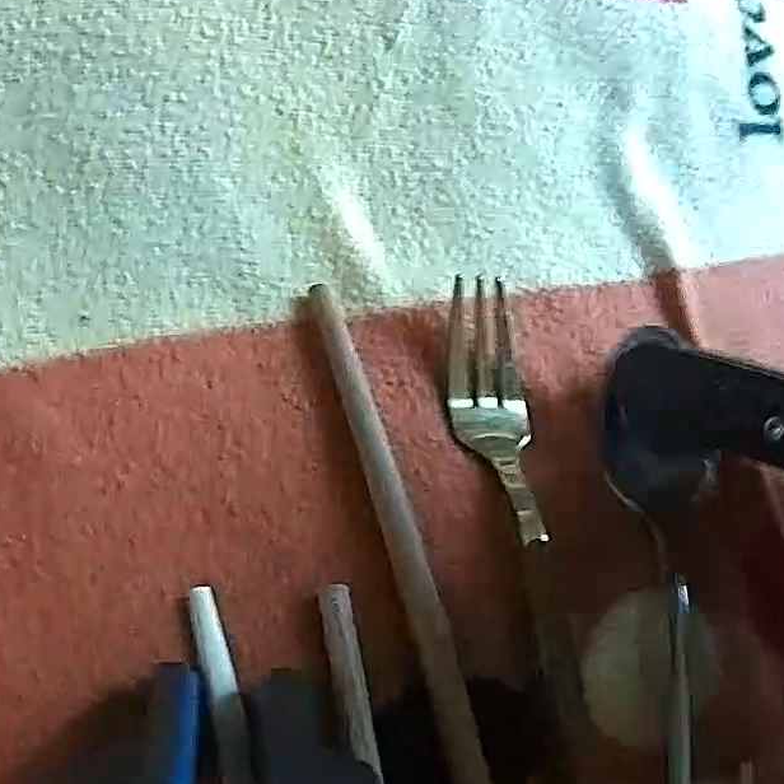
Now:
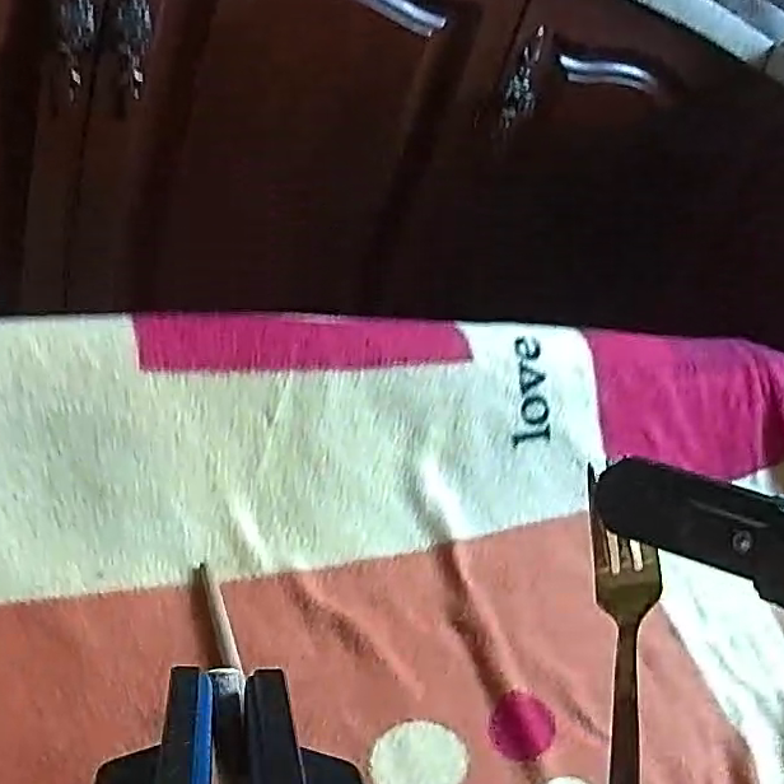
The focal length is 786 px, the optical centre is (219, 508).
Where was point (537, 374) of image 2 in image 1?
[764, 44]
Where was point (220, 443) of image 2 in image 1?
[302, 76]
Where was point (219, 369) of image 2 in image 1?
out of view
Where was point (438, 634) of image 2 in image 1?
hidden
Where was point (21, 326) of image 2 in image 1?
out of view
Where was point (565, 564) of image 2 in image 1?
out of view
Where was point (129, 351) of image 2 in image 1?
out of view
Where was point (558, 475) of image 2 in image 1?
out of view
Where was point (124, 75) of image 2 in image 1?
out of view
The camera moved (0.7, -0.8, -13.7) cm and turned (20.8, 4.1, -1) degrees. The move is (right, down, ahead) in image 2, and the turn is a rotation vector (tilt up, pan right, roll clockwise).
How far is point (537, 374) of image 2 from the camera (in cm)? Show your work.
Same point in image 1: (764, 44)
Lens distortion: too large to triangulate
Depth ≈ 37.1 cm
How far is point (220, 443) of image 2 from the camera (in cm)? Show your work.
Same point in image 1: (302, 76)
Lens distortion: too large to triangulate
Depth ≈ 31.2 cm
